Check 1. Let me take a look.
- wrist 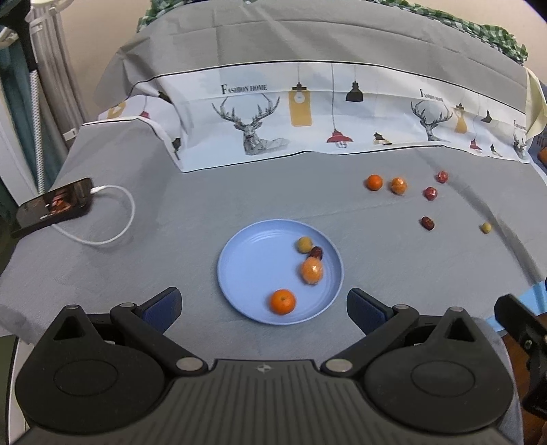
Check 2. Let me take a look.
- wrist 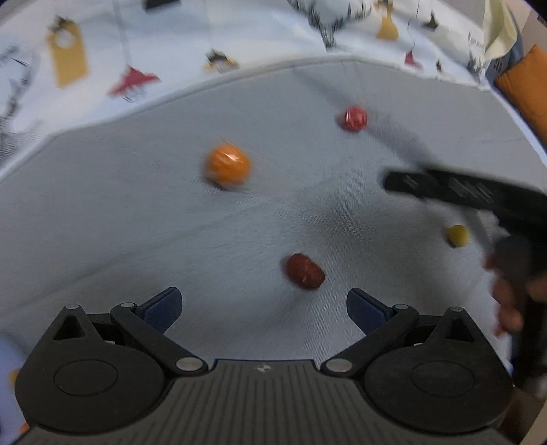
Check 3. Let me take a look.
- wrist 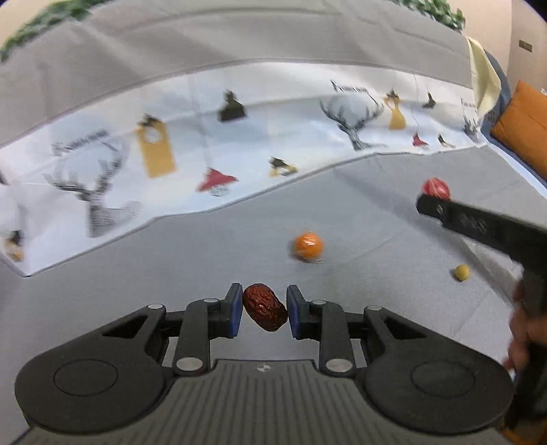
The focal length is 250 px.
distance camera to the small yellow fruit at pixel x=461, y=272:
30.9 cm.
